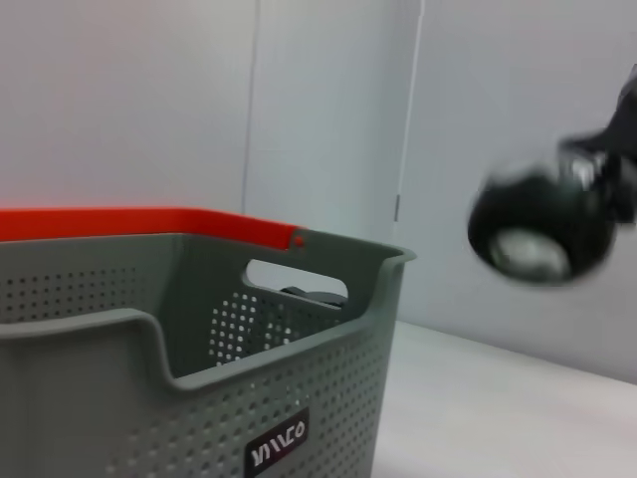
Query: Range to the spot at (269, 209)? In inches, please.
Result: 28 in from the camera.
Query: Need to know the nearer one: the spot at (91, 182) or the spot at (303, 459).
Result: The nearer one is the spot at (303, 459).
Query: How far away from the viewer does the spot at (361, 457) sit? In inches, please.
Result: 17 in from the camera.
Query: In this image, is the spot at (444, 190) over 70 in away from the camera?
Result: Nope.
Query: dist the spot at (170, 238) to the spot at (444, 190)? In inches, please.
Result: Around 20 in, point to point.
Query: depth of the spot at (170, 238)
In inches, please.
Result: Its depth is about 23 in.
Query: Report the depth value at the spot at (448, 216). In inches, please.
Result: Depth: 38 in.
